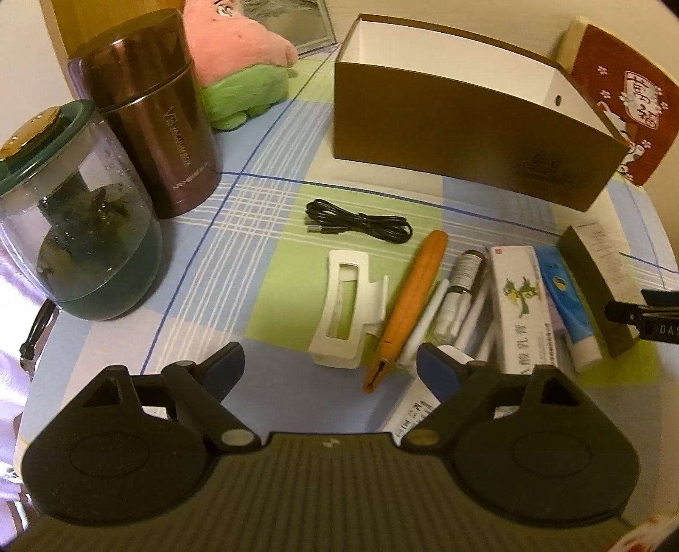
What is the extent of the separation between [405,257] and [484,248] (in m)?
0.085

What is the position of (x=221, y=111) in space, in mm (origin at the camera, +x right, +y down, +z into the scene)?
(-132, -192, 332)

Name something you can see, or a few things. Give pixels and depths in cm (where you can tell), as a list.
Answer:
- green-printed carton (523, 305): 19.4 cm
- green lid (76, 122)
- black cable (361, 223)
- brown canister (158, 119): 21.0 cm
- pink plush toy (237, 47): 28.5 cm
- white clip holder (347, 305)

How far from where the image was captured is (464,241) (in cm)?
28.5

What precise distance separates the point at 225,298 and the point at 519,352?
226mm

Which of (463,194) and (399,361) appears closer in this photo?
(399,361)

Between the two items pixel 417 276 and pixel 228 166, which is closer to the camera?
pixel 417 276

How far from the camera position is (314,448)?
0.057m

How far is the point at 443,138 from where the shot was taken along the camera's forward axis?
0.942ft

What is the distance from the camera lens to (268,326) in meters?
0.238

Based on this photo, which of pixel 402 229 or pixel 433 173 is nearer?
pixel 402 229

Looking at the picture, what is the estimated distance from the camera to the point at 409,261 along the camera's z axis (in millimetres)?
271

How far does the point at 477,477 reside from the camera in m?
0.045

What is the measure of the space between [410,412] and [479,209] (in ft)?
0.756

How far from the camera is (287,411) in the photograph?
20.3 centimetres

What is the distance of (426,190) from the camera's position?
318 mm

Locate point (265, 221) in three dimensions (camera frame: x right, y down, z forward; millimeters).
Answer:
(-61, -46, 294)

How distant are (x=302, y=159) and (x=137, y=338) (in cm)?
25.3
